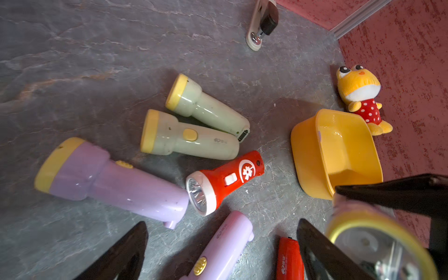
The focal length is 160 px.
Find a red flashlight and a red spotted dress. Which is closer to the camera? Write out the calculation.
Red flashlight: at (210, 185), depth ≈ 17.1 cm
Red spotted dress: at (369, 112), depth ≈ 44.6 cm
Comparison: 17.1 < 44.6
Closer: red flashlight
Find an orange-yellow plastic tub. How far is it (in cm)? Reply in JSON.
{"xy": [335, 155], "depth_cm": 40.2}
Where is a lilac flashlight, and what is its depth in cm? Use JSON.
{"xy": [78, 173], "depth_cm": 12.3}
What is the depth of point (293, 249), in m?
0.231
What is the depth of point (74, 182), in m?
0.122
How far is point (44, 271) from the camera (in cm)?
13.1
